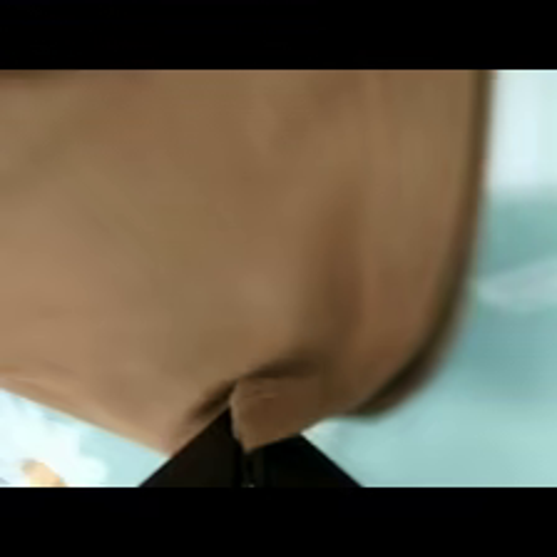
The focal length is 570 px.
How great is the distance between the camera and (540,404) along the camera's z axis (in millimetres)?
136

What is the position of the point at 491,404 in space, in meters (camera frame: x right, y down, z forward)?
(0.063, 0.024, 0.143)

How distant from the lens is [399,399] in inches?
6.32

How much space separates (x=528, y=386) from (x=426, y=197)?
51mm

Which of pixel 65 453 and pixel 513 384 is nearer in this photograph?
pixel 513 384

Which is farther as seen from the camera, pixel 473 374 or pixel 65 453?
pixel 65 453

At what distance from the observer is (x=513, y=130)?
115 millimetres

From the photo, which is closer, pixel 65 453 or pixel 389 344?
pixel 389 344

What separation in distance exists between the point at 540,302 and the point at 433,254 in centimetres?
2.6

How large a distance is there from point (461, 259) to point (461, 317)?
0.015m

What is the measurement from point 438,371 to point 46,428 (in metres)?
0.200

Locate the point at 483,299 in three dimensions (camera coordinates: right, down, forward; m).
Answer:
(0.057, -0.003, 0.134)

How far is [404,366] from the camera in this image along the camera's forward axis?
15.5 centimetres

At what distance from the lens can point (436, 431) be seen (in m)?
0.157

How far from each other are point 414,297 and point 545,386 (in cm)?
3.6

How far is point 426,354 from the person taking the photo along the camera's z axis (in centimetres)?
15.0

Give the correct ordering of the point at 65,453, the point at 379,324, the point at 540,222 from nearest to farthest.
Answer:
the point at 540,222 → the point at 379,324 → the point at 65,453

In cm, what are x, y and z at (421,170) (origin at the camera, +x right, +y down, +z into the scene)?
(4.1, -3.2, 13.0)

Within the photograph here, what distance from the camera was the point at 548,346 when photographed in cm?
12.8

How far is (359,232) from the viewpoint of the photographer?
146 mm

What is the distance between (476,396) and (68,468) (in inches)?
8.18

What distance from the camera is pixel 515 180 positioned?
11.8cm

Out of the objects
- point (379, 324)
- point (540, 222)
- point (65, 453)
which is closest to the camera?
point (540, 222)
